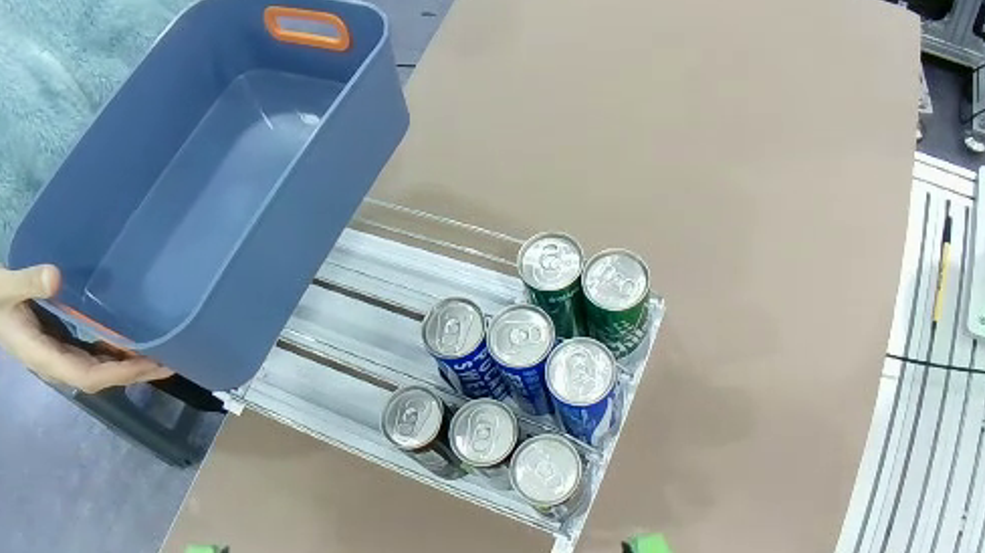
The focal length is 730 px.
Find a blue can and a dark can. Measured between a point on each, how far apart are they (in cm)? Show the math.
Blue can: pixel (455, 342), depth ≈ 54.8 cm
Dark can: pixel (521, 334), depth ≈ 53.5 cm
Difference across the image ≈ 4.9 cm
Depth difference = 54.8 - 53.5 = 1.3 cm
Distance = sqrt(difference across the image^2 + depth difference^2) = sqrt(4.9^2 + 1.3^2) = 5.1 cm
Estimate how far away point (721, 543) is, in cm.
56.8
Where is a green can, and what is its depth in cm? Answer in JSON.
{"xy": [616, 277], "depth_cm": 53.4}
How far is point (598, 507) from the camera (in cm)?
60.8
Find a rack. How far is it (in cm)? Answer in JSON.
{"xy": [352, 348], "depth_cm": 72.2}
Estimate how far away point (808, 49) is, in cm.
73.2
